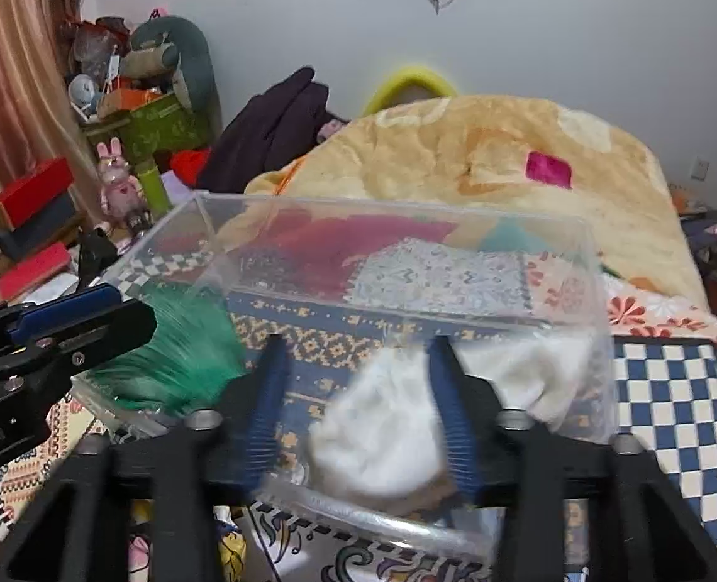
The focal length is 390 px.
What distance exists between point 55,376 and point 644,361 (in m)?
0.282

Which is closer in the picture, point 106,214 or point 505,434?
point 505,434

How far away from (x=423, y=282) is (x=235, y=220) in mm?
133

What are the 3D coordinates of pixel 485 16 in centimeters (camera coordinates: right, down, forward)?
(45.8, -96.2, 107.3)

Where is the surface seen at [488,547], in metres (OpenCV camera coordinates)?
(0.035, 0.070, 0.084)

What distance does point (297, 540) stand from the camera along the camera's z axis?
15.4 centimetres

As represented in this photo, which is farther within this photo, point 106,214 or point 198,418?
point 106,214

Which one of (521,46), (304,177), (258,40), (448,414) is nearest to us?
(448,414)

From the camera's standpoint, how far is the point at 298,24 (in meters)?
1.269

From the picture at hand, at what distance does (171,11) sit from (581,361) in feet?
6.575

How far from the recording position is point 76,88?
1317mm

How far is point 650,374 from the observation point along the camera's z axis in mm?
179

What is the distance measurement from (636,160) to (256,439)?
779 millimetres

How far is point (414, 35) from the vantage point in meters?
1.202

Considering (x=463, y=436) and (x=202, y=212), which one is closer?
(x=463, y=436)

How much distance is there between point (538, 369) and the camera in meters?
0.138

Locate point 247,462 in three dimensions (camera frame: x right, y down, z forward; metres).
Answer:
(-0.022, 0.035, 0.072)

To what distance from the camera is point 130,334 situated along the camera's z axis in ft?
0.434

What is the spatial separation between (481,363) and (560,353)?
0.112 feet

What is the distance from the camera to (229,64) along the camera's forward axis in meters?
1.451

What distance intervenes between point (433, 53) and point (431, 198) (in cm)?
96.6

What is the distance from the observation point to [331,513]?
3.85 inches

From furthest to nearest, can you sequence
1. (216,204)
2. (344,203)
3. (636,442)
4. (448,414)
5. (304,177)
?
(304,177), (216,204), (344,203), (448,414), (636,442)
